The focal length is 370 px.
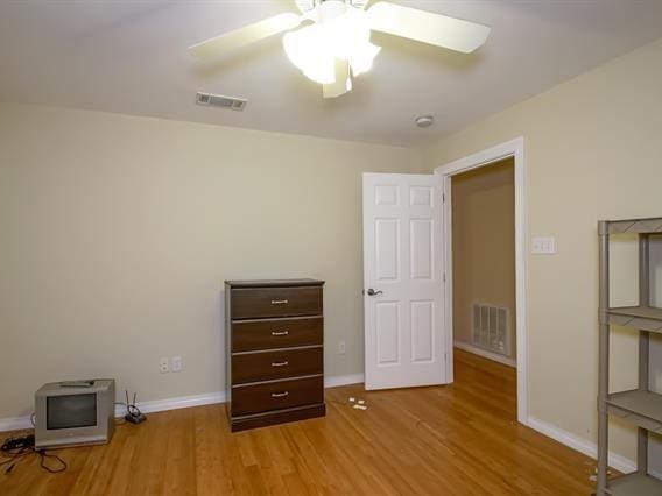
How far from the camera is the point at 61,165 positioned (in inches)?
108

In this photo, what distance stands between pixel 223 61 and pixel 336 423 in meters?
2.61

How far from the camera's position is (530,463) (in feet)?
7.40

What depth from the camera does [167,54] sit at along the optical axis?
6.72 ft

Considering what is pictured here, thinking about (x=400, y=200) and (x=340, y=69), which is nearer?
(x=340, y=69)

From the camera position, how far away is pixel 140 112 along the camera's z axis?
286 cm

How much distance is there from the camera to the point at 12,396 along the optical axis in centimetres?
261

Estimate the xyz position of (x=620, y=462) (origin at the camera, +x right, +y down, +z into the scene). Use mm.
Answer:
(1664, 1239, 2182)

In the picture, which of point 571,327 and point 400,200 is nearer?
point 571,327

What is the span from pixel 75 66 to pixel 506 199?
4257mm

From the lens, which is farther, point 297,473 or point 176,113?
point 176,113

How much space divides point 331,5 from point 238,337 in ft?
7.19

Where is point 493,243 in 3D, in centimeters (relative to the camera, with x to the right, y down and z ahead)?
(197, -5, 454)

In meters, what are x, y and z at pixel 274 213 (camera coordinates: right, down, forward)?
(-0.53, -0.32, 3.40)

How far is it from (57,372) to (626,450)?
380 cm

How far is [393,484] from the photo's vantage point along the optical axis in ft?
6.69

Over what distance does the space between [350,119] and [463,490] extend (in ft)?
8.86

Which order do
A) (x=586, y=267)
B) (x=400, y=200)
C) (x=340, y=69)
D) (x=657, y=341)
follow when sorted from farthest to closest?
1. (x=400, y=200)
2. (x=586, y=267)
3. (x=657, y=341)
4. (x=340, y=69)

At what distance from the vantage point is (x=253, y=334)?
109 inches

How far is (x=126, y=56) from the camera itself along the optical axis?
6.74 feet

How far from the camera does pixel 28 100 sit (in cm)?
261

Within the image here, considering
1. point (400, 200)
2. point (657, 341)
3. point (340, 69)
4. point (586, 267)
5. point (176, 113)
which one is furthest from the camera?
point (400, 200)

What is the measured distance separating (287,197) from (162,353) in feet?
5.70
